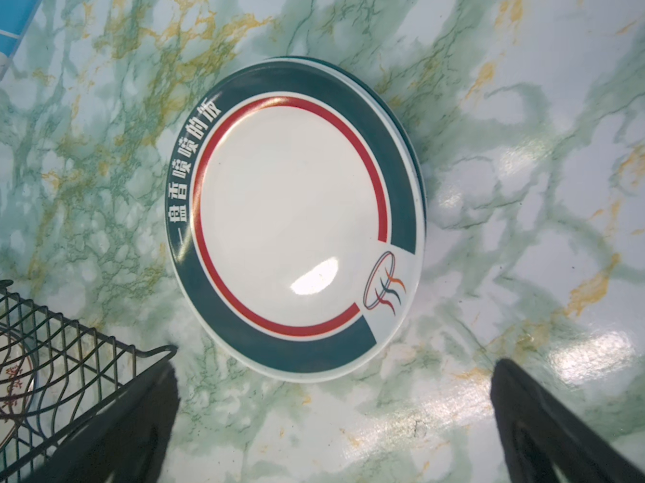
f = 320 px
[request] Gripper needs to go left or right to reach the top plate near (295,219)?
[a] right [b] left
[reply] b
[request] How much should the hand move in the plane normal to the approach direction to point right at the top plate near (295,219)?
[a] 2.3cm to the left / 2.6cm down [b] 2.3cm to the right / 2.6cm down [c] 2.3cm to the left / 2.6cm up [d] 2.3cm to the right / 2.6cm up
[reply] a
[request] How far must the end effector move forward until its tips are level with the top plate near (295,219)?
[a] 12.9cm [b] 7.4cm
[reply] a
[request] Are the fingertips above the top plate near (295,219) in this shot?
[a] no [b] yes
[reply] a
